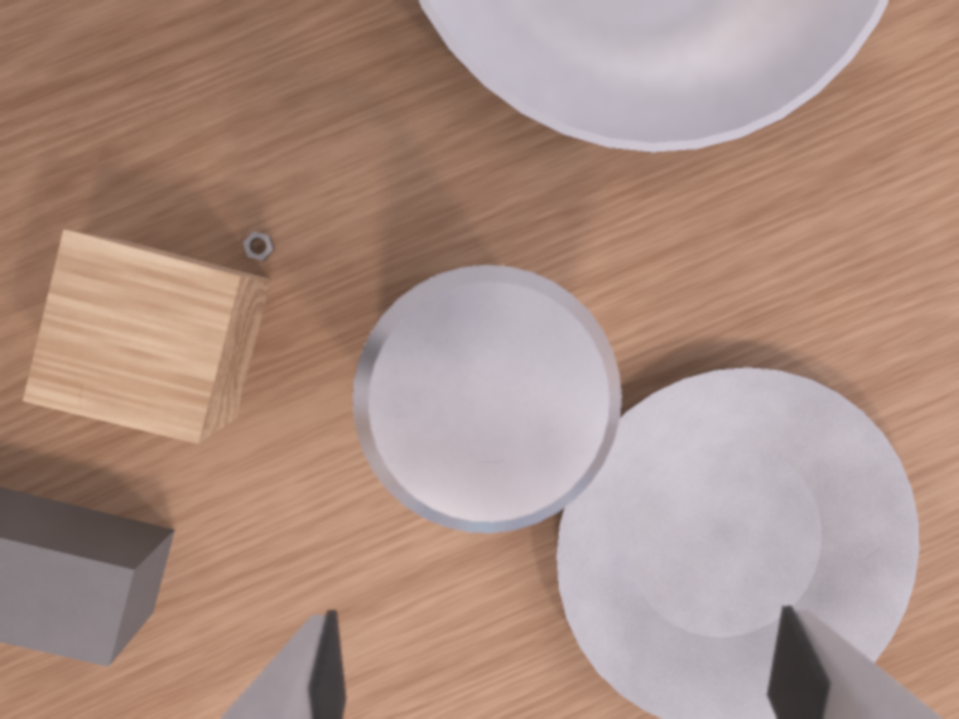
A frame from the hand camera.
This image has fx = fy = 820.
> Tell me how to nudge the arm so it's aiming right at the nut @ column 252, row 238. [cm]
9.6 centimetres to the left, 0.6 centimetres up
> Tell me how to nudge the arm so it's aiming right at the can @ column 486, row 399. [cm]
1.0 centimetres to the left, 0.0 centimetres up
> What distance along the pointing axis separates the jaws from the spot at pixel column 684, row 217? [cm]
around 22.2 centimetres
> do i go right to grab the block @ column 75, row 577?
no
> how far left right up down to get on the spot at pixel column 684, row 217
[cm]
6.8 centimetres to the right, 0.9 centimetres up
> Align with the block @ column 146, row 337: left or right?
left
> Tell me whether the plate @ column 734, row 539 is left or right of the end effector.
right
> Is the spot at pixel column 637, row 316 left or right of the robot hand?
right
